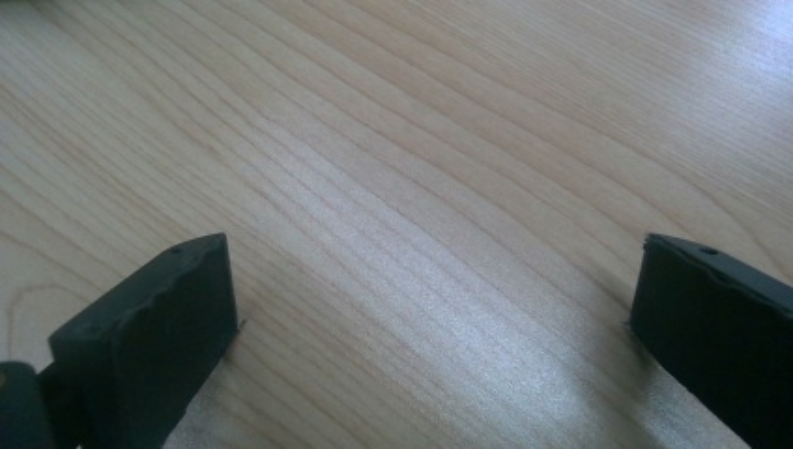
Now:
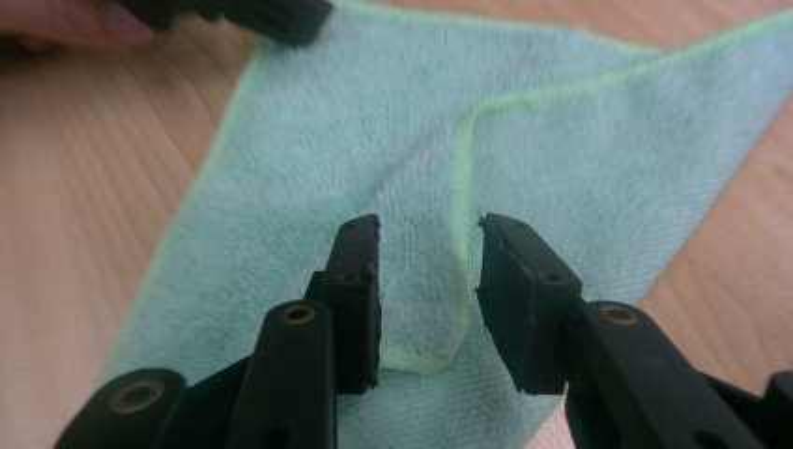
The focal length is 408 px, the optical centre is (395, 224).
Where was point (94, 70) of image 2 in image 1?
out of view
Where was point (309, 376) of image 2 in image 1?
on the gripper
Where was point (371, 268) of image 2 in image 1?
on the gripper
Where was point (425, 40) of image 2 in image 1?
out of view
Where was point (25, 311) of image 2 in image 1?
out of view
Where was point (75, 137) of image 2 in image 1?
out of view
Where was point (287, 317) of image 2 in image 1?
on the gripper
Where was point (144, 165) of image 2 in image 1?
out of view
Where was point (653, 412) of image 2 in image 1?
on the gripper
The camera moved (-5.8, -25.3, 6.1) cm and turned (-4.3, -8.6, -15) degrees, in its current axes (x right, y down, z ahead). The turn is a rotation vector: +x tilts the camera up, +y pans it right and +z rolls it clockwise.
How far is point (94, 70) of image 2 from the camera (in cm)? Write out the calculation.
Same point in image 1: out of view, so can't triangulate
Depth ≈ 18.7 cm
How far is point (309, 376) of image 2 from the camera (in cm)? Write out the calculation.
Same point in image 1: it moves with the camera, so can't triangulate
Depth ≈ 5.6 cm
